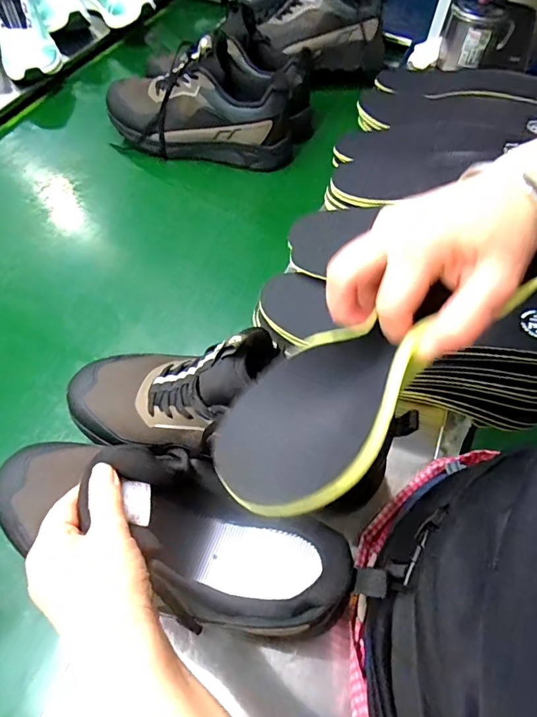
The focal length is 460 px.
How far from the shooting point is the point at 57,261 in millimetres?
599

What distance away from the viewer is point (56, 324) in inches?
21.74

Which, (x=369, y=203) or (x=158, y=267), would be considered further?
(x=158, y=267)

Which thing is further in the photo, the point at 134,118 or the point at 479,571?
the point at 134,118

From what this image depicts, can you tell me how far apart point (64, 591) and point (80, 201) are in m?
0.572

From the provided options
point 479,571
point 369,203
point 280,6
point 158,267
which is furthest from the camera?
point 280,6

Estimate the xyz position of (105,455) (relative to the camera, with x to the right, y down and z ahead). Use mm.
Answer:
(-106, 64, 298)

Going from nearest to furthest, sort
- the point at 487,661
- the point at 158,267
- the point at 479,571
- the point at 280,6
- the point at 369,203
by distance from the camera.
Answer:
the point at 487,661 → the point at 479,571 → the point at 369,203 → the point at 158,267 → the point at 280,6

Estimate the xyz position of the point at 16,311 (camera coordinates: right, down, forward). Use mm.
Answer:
(-307, -58, 557)

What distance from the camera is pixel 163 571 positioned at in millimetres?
285

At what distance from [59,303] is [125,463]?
34.1 cm

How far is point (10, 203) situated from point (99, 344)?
0.302m

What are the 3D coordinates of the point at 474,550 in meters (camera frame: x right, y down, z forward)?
(0.109, 0.102, 0.242)

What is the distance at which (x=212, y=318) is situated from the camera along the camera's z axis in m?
0.605

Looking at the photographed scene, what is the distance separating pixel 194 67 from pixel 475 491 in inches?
25.96

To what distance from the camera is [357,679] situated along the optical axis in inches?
12.97

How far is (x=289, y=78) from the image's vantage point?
25.96 inches

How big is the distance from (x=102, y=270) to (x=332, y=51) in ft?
2.099

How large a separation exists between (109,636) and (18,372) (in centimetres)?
37.6

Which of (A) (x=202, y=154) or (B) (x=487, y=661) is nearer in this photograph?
(B) (x=487, y=661)

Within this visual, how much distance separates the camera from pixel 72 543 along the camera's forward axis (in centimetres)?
26.2

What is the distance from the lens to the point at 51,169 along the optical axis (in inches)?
28.07

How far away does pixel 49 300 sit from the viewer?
568 millimetres
